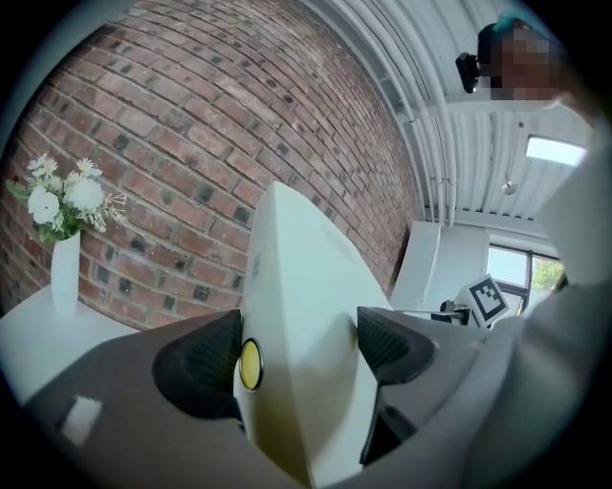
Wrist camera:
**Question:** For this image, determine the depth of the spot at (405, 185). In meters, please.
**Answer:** It's roughly 1.143 m from the lens.

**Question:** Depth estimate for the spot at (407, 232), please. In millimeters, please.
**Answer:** Its depth is about 1336 mm.

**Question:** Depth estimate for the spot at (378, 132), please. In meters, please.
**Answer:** 0.731 m from the camera.

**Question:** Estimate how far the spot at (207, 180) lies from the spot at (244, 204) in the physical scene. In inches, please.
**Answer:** It comes to 4.4 in.

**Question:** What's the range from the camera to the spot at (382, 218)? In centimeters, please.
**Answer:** Depth: 87.5 cm.

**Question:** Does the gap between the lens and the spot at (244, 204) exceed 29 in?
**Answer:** No

